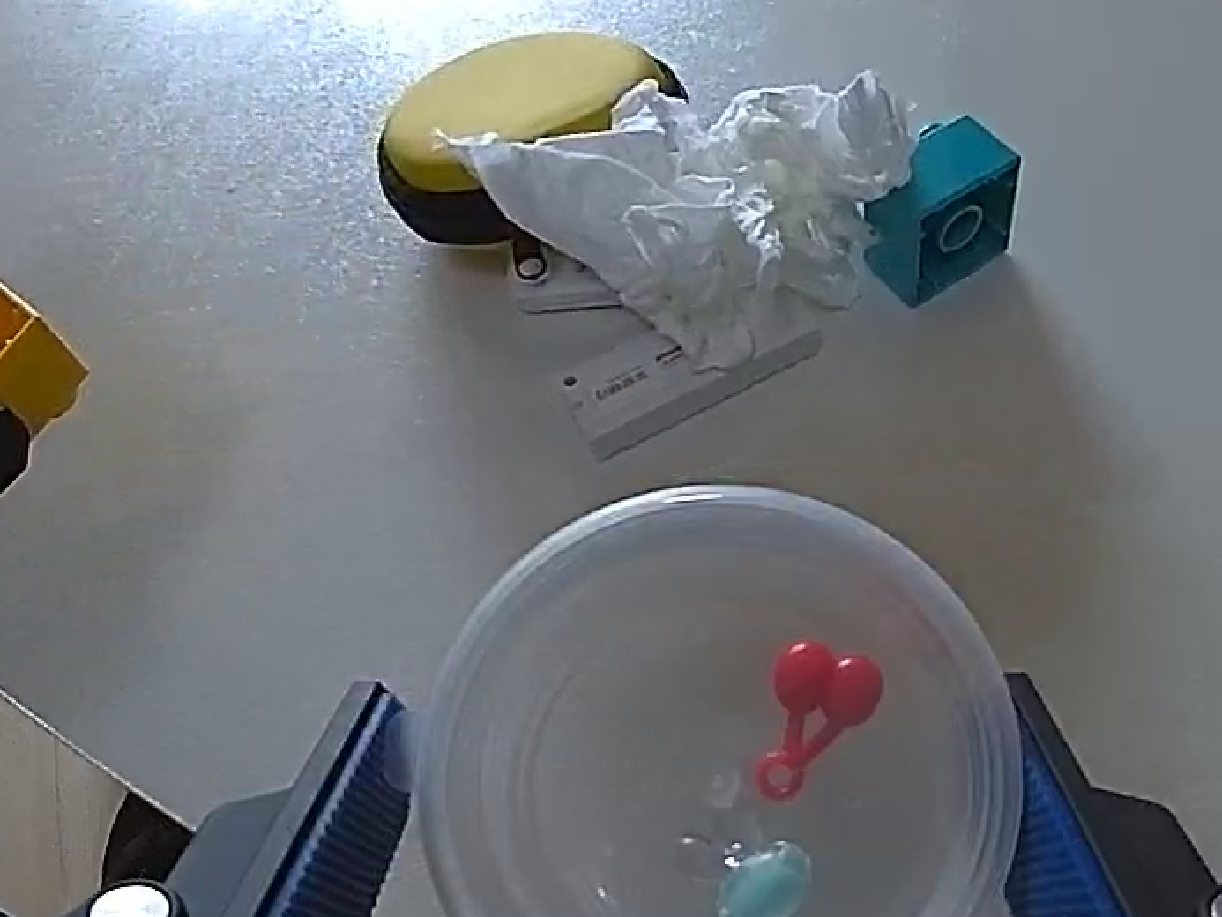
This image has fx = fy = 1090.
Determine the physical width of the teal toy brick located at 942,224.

4.2 cm or so.

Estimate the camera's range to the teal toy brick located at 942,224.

Roughly 23.2 cm.

